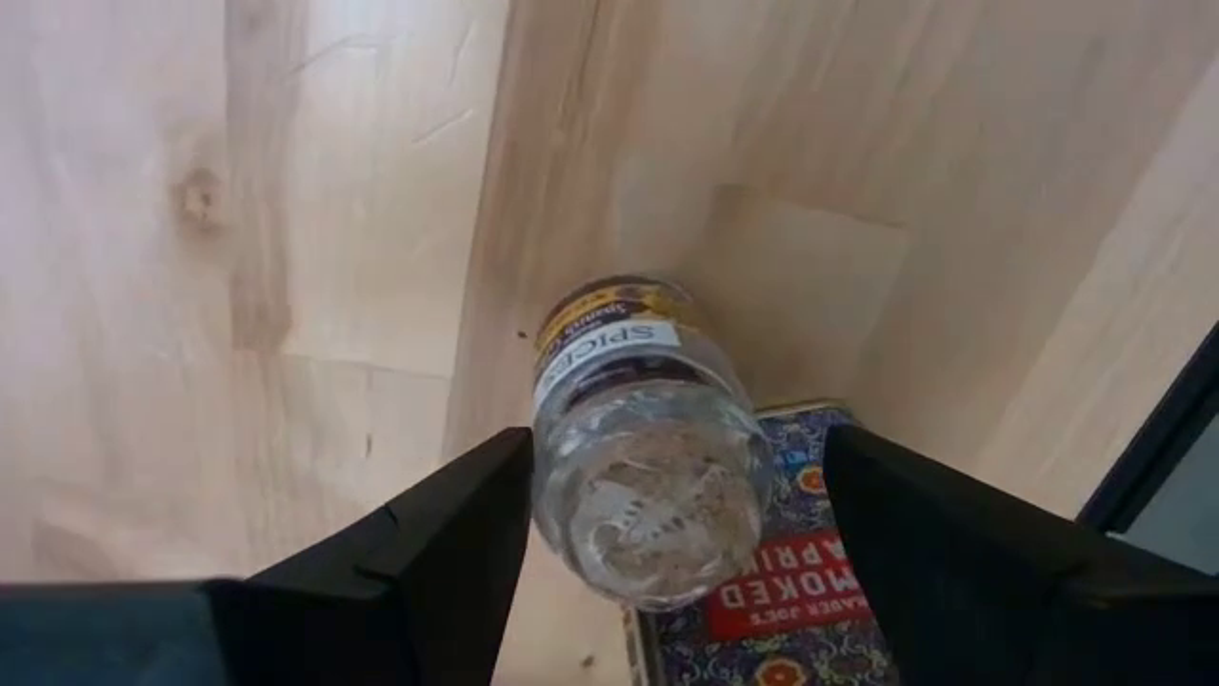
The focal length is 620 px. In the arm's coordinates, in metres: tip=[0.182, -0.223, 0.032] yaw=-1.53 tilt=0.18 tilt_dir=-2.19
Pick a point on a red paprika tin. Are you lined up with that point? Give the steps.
Red paprika tin: at (764, 601)
Spot straight below the gripper: (671, 456)
Error right in the image ≈ 0.015 m
Error up in the image ≈ -0.024 m
Image right, in the arm's axes = (cos(yaw), sin(yaw)) = (cos(-1.53), sin(-1.53)) = (0.041, -0.999)
Image up, in the arm's axes = (-sin(yaw), cos(yaw)) = (0.999, 0.041)
Move = error right × image right + error up × image up = 0.015 × (0.041, -0.999) + (-0.024) × (0.999, 0.041) = (-0.023, -0.016) m
Target = tip + move = (0.182, -0.223) + (-0.023, -0.016) = (0.159, -0.239) m
Length of the move = √((-0.023)² + (-0.016)²) = 0.028 m
Lined up (within 0.02 m)? 0.028 ≥ 0.02, so no
